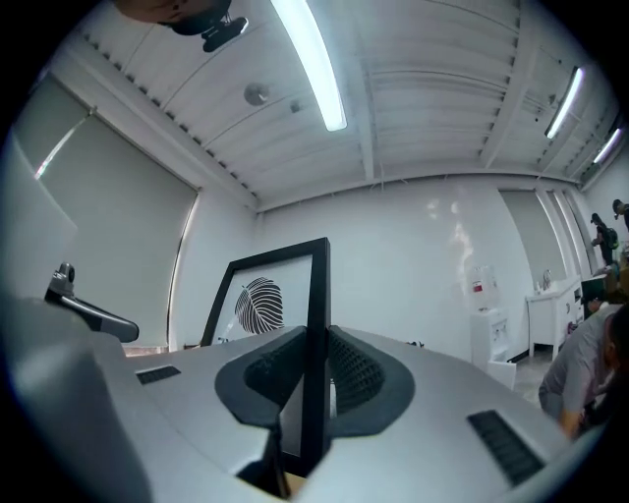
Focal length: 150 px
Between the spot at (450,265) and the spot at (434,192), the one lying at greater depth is the spot at (434,192).
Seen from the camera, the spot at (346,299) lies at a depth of 6.9 ft.
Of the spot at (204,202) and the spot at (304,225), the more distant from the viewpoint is the spot at (304,225).
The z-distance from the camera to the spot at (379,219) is 7.7 ft.
